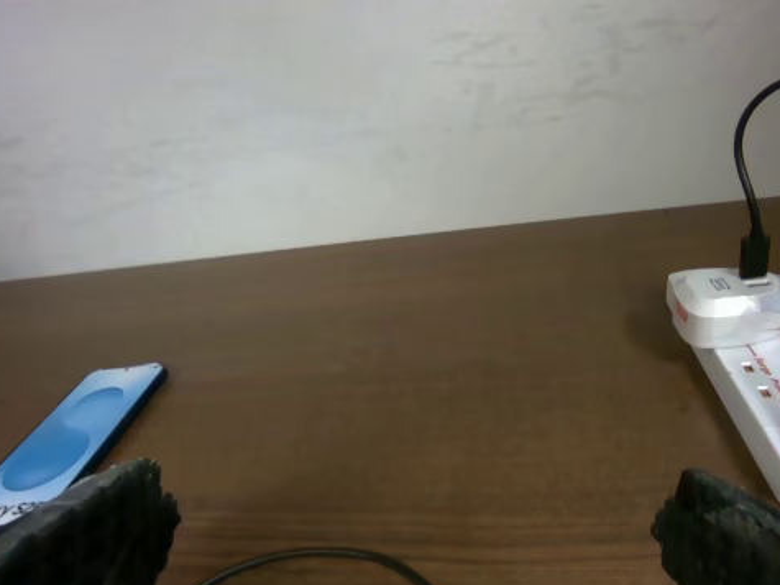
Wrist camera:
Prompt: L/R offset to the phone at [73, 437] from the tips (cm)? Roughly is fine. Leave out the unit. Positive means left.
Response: 25

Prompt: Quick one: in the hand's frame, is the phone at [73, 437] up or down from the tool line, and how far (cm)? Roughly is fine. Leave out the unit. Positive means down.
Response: 18

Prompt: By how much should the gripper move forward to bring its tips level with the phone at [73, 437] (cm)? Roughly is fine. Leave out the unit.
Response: 23

